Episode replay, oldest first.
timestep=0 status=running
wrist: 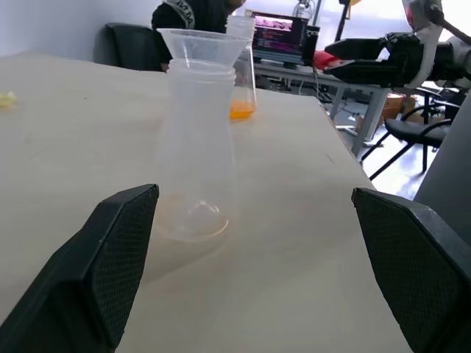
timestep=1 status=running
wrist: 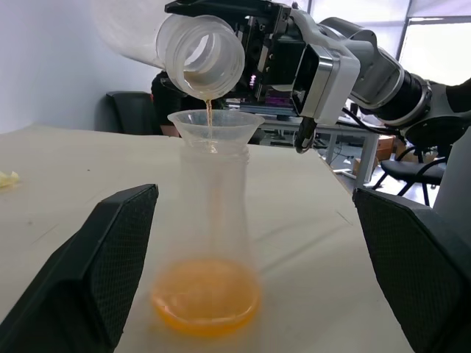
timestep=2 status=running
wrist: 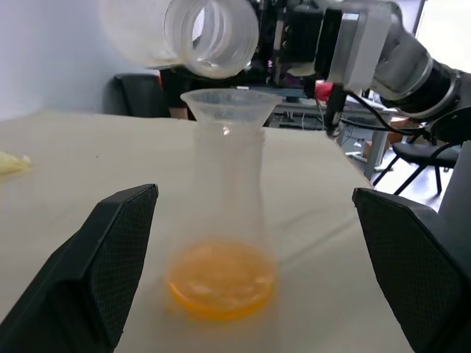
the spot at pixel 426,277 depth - 6.4 centimeters
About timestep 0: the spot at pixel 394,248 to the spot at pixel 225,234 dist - 16.5 centimeters
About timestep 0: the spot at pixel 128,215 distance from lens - 7.4 centimeters
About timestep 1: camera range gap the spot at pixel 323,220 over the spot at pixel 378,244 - 29.2 centimeters
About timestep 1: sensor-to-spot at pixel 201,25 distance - 17.1 centimeters
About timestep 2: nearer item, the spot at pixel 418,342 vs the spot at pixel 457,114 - the spot at pixel 418,342
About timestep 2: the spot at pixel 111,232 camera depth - 6.5 centimeters
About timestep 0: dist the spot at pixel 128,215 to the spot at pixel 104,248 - 1.4 centimeters
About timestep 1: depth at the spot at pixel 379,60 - 27.8 centimeters
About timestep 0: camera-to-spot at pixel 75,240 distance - 6.2 centimeters
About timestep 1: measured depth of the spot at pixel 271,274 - 26.5 centimeters
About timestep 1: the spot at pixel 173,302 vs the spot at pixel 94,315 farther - the spot at pixel 173,302
